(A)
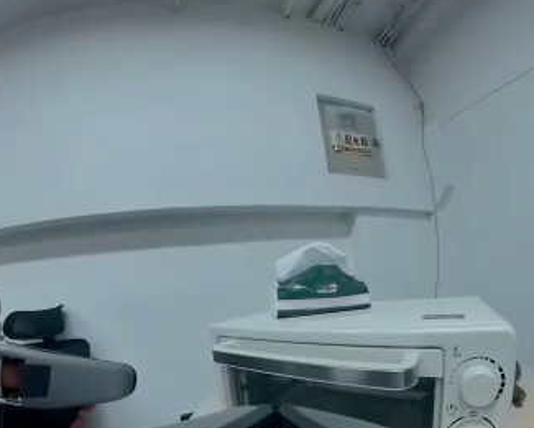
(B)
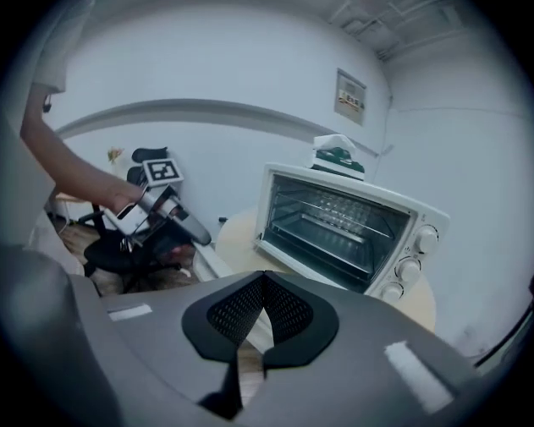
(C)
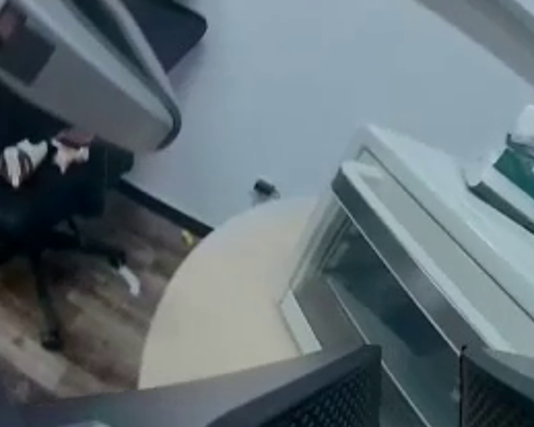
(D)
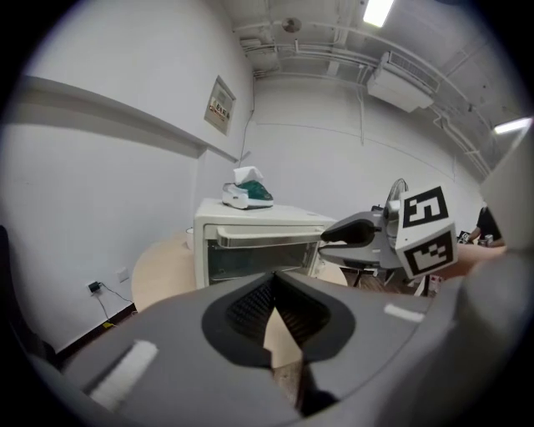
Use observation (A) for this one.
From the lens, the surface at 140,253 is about 1.170m away.
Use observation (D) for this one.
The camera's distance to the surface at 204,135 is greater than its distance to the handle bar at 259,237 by 0.754m.
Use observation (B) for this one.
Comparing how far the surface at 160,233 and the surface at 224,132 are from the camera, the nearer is the surface at 160,233.
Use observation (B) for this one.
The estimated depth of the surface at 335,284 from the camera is 0.268m.
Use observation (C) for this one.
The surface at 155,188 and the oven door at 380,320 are 1.344m apart.
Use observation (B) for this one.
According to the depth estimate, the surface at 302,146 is 1.138m from the camera.
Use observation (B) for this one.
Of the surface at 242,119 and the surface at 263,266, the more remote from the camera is the surface at 242,119.
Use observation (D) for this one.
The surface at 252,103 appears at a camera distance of 1.647m.
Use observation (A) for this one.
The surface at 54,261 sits 1.050m from the camera.
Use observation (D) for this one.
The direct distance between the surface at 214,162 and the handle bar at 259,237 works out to 1.375m.
